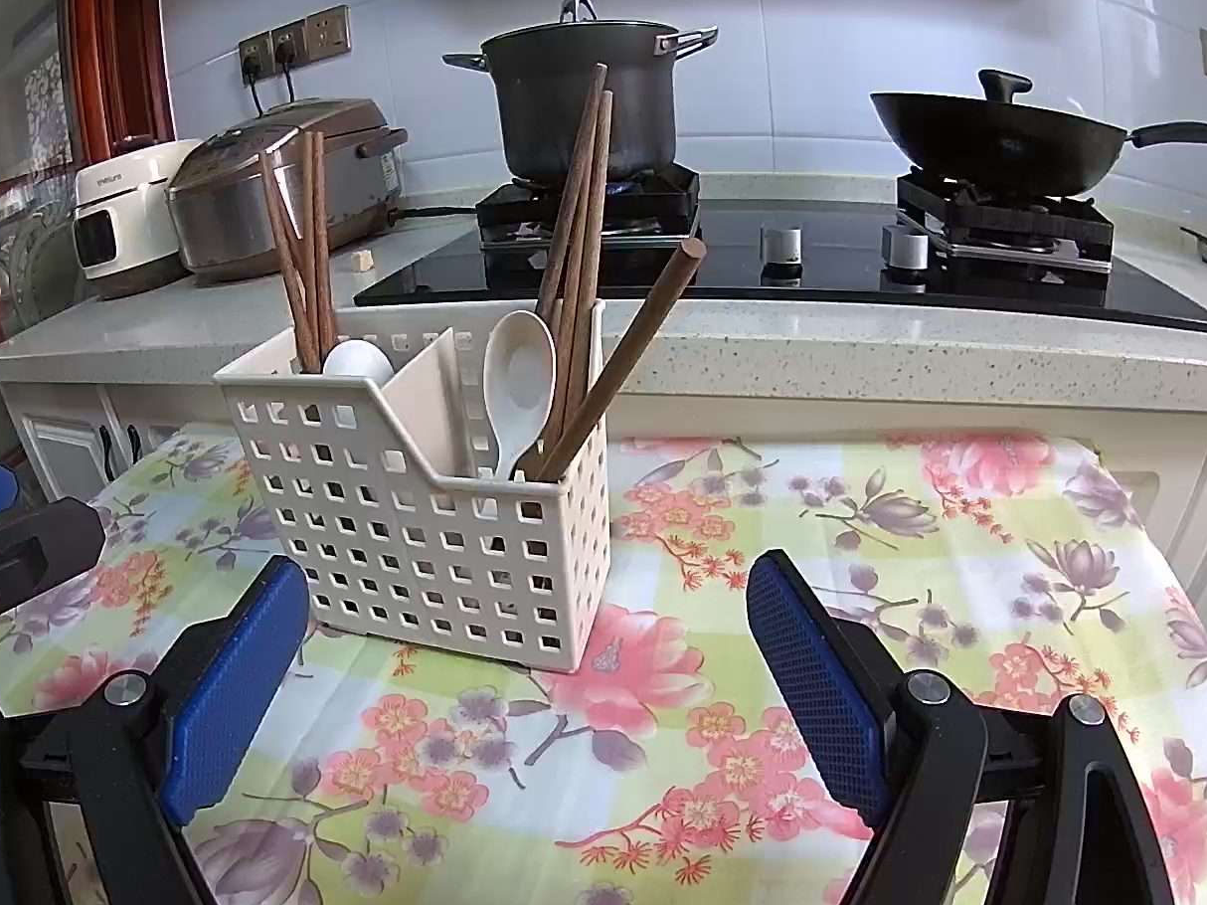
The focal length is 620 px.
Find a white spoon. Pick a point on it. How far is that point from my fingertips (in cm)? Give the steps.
Where the fingertips would meet: at (535, 570), depth ≈ 12.9 cm
White spoon: at (517, 366), depth ≈ 25.7 cm
Ahead = object depth − fingertip depth = 25.7 − 12.9 = 12.8 cm
Right of the fingertips ≈ -0.6 cm
Down from the fingertips ≈ -5.1 cm
Distance = √(ahead² + right² + down²) = √(12.8² + (-0.6)² + (-5.1)²) = 13.8 cm
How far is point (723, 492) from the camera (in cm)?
36.7
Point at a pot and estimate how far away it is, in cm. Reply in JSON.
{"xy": [539, 70], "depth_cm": 52.4}
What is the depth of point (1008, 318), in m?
0.329
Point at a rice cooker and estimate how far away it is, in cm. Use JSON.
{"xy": [125, 236], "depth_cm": 76.4}
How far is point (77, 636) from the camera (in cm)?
28.8
